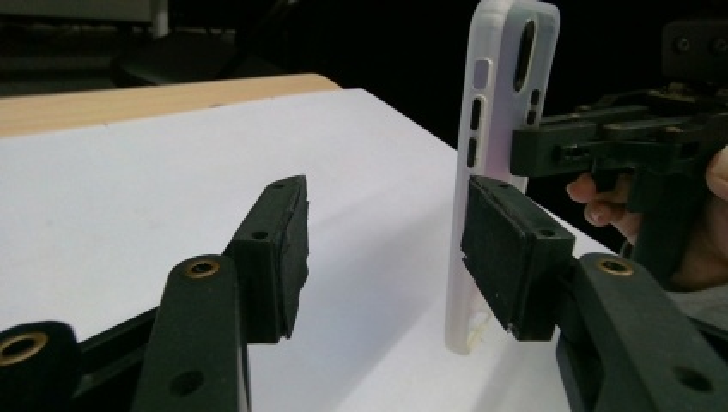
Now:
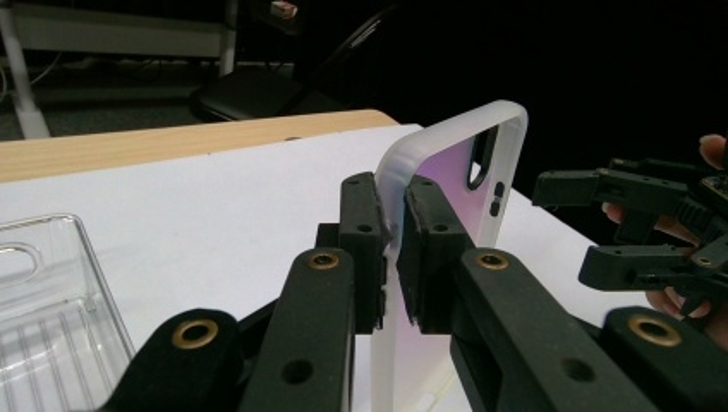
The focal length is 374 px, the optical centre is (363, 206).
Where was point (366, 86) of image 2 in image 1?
[313, 52]
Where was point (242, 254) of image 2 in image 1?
[140, 243]
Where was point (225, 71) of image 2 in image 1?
[158, 36]
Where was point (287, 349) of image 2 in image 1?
on the gripper
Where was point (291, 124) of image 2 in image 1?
[216, 90]
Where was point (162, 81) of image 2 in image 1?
[86, 49]
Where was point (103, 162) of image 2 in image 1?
out of view
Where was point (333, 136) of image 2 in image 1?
[264, 102]
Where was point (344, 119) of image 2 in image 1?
[280, 84]
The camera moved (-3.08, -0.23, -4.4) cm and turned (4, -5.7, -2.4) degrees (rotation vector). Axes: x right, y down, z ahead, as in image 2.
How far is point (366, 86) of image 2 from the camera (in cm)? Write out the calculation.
In image 1: (313, 52)
Lens distortion: small
Without the rotation = (313, 52) rotated by (-4, 5.7, 2.4) degrees = (357, 82)
Shift in x = 357 - 366 = -9 px, too small to triangulate
Estimated depth ≈ 133.9 cm
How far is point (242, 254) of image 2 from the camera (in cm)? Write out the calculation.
In image 1: (140, 243)
Lens distortion: small
Without the rotation = (140, 243) rotated by (-4, 5.7, 2.4) degrees = (184, 259)
Shift in x = 184 - 242 = -58 px
Pixels from centre = 184 - 363 = -179 px
Depth = (focal length * move right - pixels from centre * move ahead) / shift = (374 * (-3.08) - (-179) * (-4.4)) / (-58) = (-1151.92 - 787.6) / (-58) = -1939.52 / (-58) = 33.4 cm
